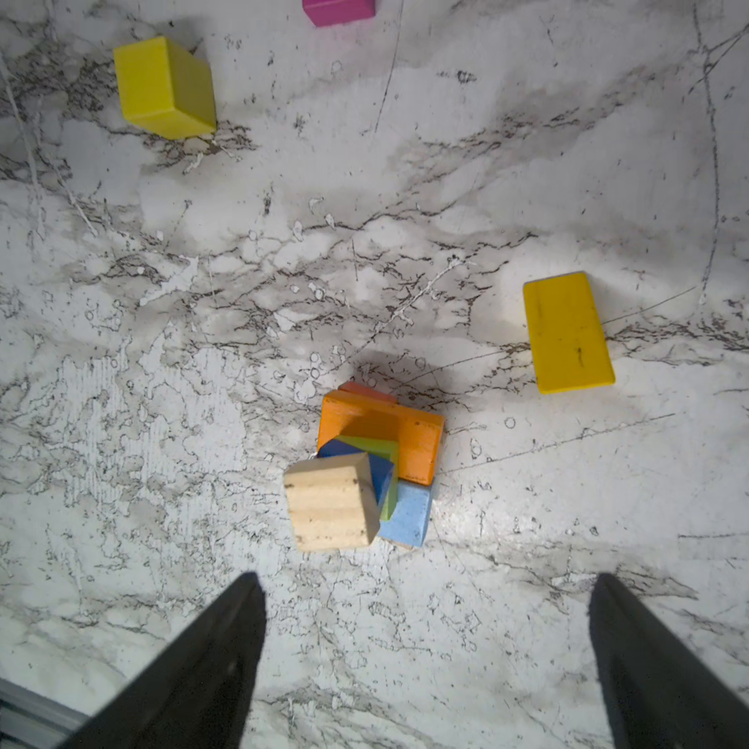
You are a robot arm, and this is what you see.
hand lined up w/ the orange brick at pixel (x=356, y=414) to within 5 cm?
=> Yes.
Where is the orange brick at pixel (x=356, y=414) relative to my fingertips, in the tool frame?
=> 3.2 cm to the left, 2.2 cm down and 10.3 cm forward.
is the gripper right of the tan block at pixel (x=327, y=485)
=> Yes.
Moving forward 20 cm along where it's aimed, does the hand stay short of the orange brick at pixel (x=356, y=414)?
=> No.
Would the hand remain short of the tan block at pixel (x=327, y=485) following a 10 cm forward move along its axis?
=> No.
